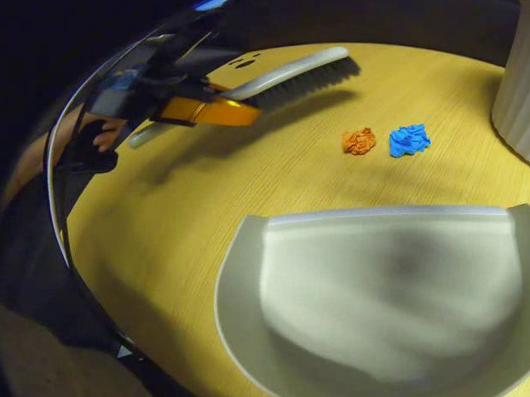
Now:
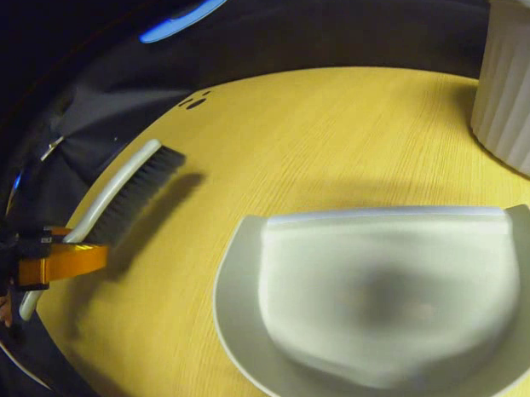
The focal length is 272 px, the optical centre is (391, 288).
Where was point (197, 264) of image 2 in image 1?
[225, 207]
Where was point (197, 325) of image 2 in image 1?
[216, 255]
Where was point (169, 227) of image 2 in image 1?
[206, 174]
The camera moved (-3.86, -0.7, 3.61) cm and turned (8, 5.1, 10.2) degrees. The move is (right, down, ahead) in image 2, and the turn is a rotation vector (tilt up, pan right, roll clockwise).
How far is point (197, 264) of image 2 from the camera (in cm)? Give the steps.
In image 1: (225, 207)
Lens distortion: too large to triangulate
Depth by eye ≈ 20.1 cm
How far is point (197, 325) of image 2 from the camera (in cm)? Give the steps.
In image 1: (216, 255)
Lens distortion: too large to triangulate
Depth by eye ≈ 18.0 cm
